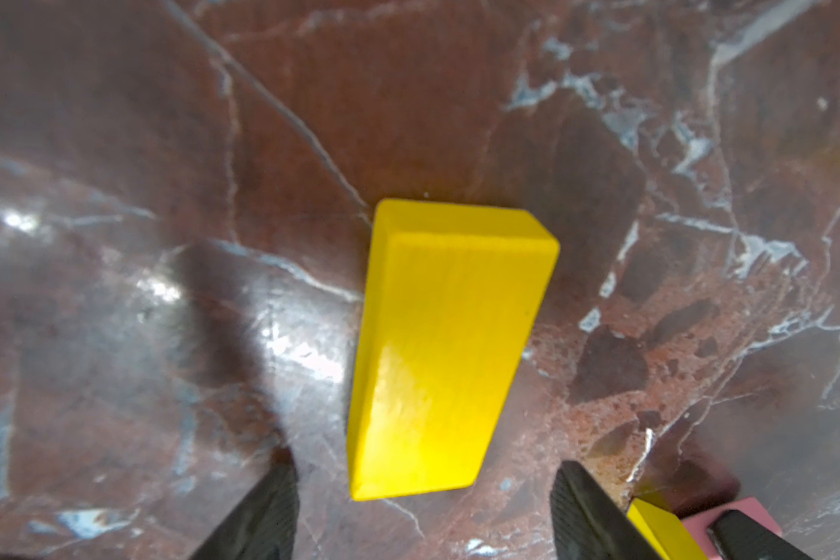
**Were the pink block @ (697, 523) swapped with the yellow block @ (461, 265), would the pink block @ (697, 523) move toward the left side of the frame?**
yes

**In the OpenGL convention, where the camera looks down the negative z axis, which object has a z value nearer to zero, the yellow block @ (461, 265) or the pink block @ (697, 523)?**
the yellow block

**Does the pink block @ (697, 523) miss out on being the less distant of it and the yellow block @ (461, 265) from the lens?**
yes

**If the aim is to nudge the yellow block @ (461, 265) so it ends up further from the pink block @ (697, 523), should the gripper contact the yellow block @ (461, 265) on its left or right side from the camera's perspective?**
right

